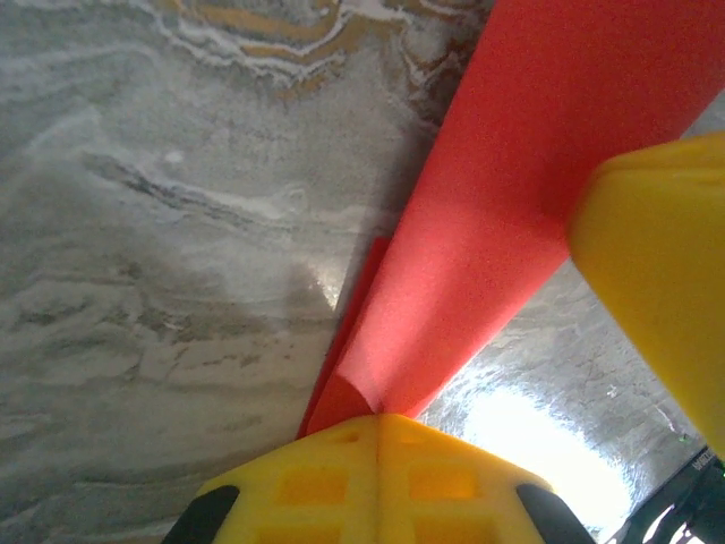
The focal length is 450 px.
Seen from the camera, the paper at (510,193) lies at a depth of 0.081 metres.
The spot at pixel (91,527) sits 0.065 metres from the camera.
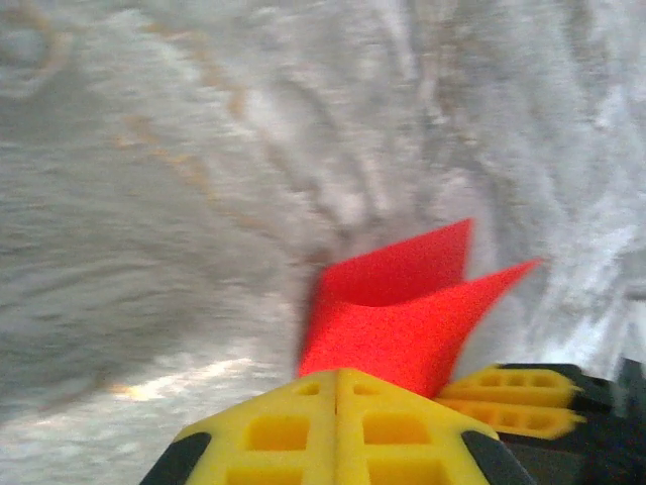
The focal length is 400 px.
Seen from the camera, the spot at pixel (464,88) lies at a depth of 0.146 metres.
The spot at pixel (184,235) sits 0.089 metres from the camera.
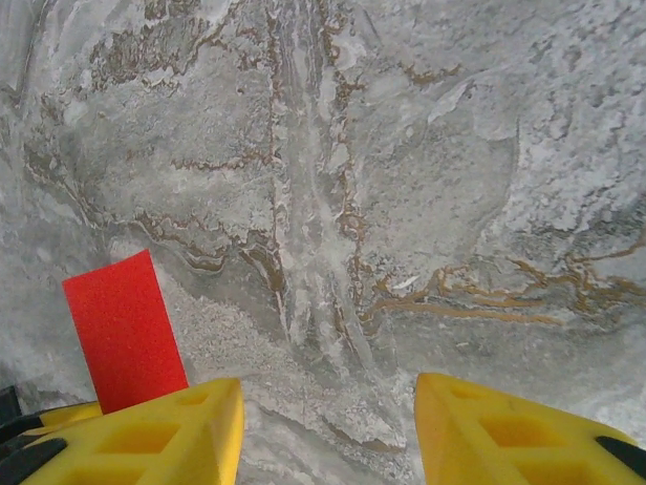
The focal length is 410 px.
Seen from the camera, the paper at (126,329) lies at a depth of 0.260 metres.
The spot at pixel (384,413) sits 0.154 metres from the camera.
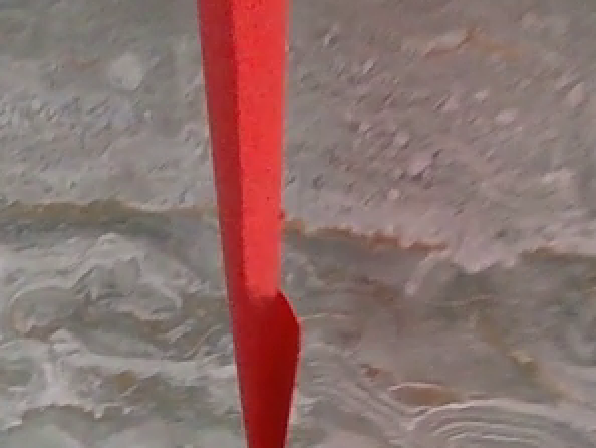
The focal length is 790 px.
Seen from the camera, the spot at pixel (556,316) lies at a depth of 0.186 metres.
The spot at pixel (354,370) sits 0.197 metres from the camera.
